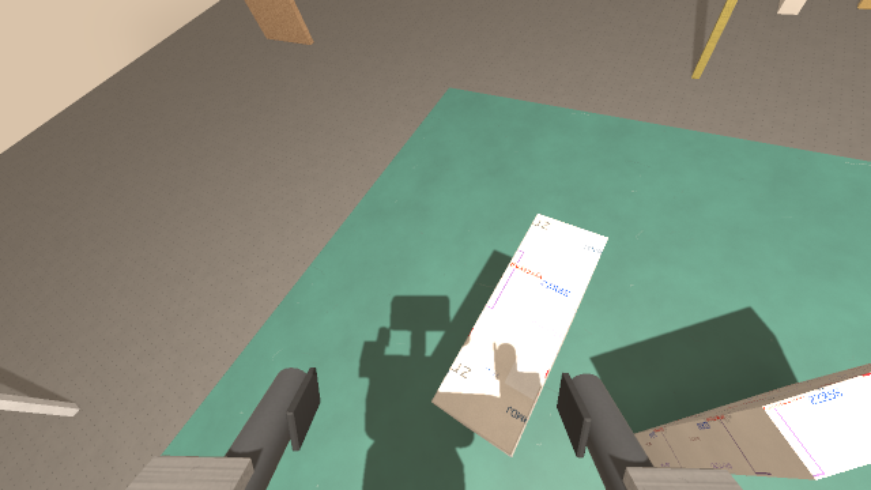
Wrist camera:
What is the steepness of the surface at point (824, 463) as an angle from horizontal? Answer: roughly 0°
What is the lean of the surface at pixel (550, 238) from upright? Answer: roughly 90°
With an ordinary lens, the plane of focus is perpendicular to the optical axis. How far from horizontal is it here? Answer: roughly 34°
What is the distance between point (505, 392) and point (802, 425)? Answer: roughly 5.2 inches
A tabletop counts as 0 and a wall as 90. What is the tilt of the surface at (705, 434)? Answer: roughly 90°
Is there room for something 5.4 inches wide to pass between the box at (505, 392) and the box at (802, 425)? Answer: no
